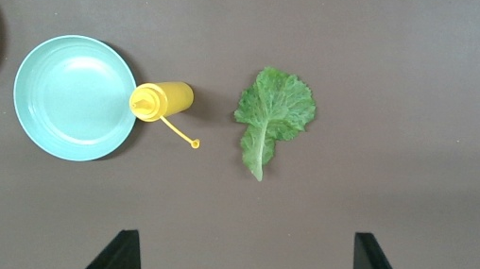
Which way, leftward or rightward in the camera's view, must the green lettuce leaf be slid to knock into the yellow squeeze bottle seen at (153,101)?
a: leftward b: rightward
Answer: a
Would sliding the green lettuce leaf leftward in the image start closing the horizontal gap to the yellow squeeze bottle seen at (153,101)?
a: no b: yes
Answer: b
